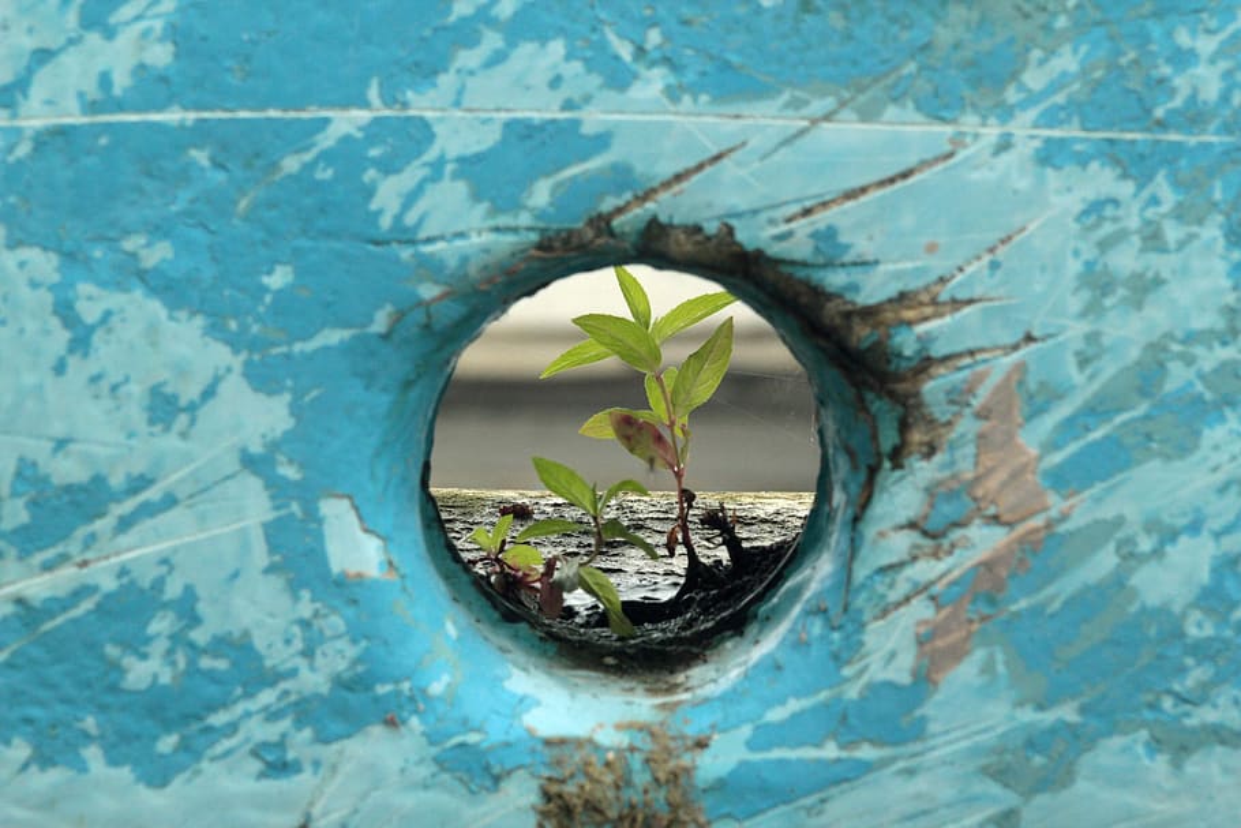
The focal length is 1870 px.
Measured point to point, the small sprout at pixel <659, 386> and the plant stem at pixel <678, 475> are 2.5 cm apart.
The small sprout at pixel <659, 386> appears at a camera distance of 45.2 cm.
In reality, the small sprout at pixel <659, 386> is 4.2 cm wide.
In the real world, the longest dimension of the small sprout at pixel <659, 386> is about 7.1 cm.
The camera sees the plant stem at pixel <678, 475> at a depth of 46.4 cm.
